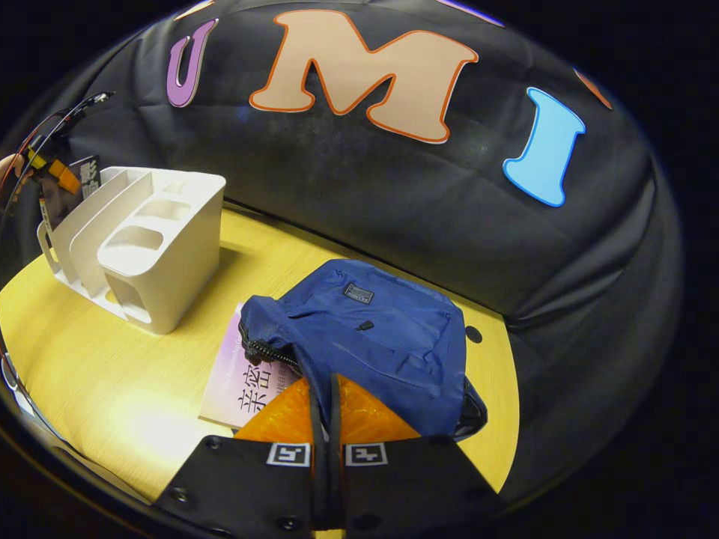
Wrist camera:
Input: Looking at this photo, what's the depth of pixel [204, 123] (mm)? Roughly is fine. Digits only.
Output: 337
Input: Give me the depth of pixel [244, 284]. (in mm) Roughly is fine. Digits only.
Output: 361
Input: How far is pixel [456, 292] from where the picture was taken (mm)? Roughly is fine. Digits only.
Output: 543
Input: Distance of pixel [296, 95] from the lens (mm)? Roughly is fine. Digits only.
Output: 286
